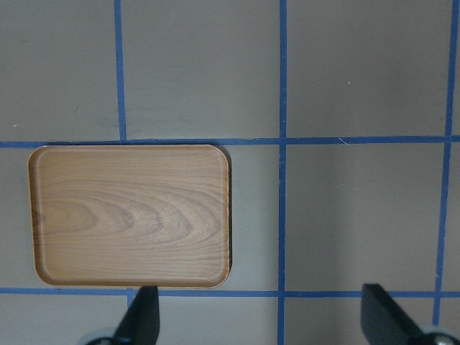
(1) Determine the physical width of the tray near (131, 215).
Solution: 31.4 cm
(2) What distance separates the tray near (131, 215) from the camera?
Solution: 52.4 cm
